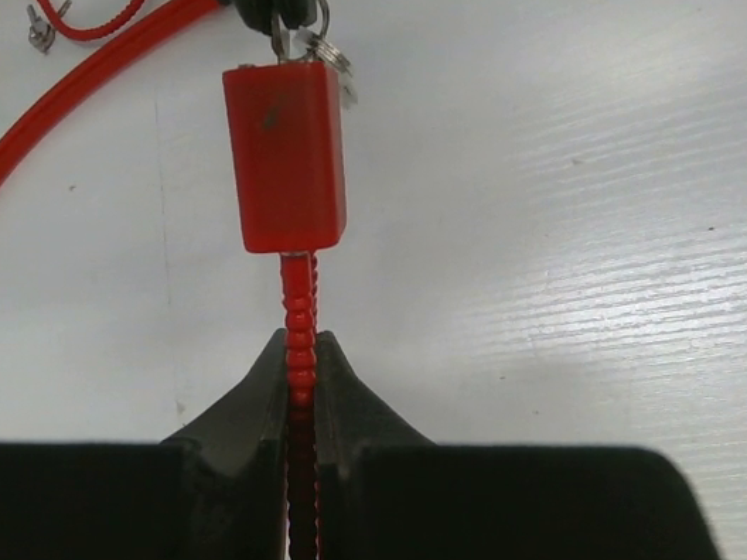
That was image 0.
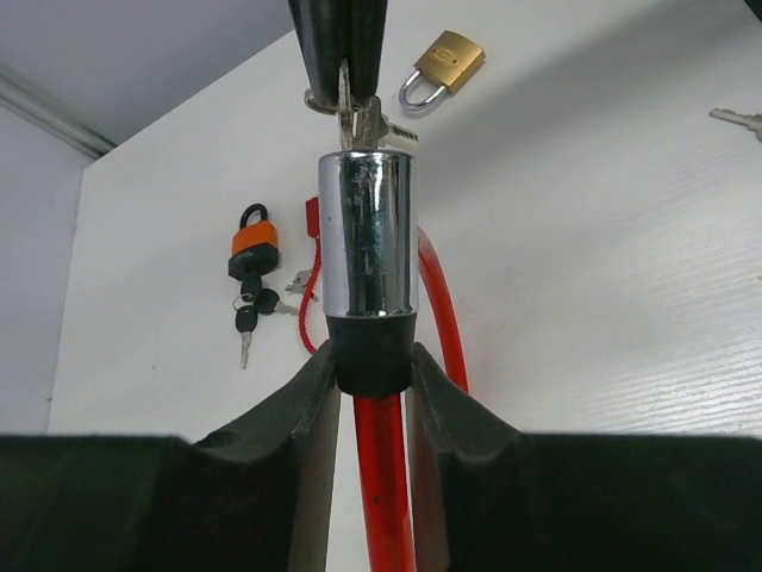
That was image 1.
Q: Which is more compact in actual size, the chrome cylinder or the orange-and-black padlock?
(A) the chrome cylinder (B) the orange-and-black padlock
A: A
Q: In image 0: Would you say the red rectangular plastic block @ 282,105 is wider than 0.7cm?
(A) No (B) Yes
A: B
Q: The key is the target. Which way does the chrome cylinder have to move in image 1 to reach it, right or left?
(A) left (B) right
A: A
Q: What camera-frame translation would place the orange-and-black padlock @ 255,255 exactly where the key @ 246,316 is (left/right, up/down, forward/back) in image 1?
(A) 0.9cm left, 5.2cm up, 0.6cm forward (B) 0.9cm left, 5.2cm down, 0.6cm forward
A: B
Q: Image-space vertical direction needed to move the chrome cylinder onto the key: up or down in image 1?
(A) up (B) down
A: B
